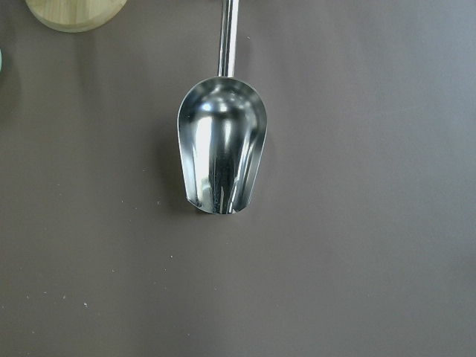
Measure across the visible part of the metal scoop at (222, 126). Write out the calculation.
Physical size: about 21.0 cm
Edges: (222, 19), (222, 213)
Apparent size = 213 - 19 = 194 px
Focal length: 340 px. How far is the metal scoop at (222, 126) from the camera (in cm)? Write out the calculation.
Distance = focal length * physical size / apparent size = 340 * 21.0 / 194 = 36.8 cm
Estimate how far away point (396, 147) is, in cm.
38.7
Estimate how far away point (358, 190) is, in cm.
38.4
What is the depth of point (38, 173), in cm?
42.0
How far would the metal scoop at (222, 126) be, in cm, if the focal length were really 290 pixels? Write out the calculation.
Distance = focal length * physical size / apparent size = 290 * 21.0 / 194 = 31.4 cm
